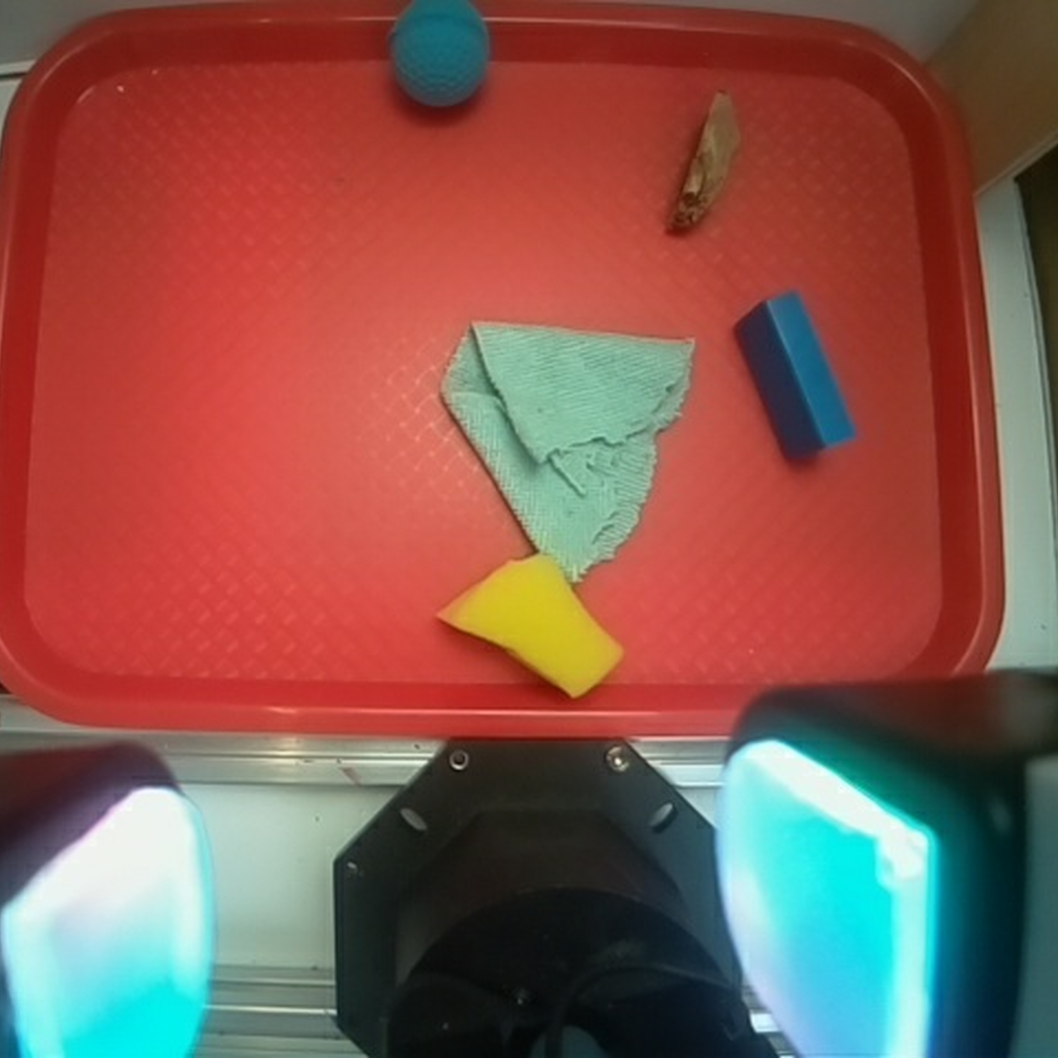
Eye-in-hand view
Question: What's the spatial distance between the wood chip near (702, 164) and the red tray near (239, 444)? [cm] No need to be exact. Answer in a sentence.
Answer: Measured point to point, the wood chip near (702, 164) and the red tray near (239, 444) are 23 centimetres apart.

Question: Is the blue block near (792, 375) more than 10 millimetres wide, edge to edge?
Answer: yes

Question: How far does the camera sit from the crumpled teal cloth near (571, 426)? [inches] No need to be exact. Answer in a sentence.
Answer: From where the picture was taken, the crumpled teal cloth near (571, 426) is about 12 inches away.

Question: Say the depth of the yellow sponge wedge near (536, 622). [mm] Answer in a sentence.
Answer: Along the camera's viewing axis, the yellow sponge wedge near (536, 622) is 282 millimetres out.

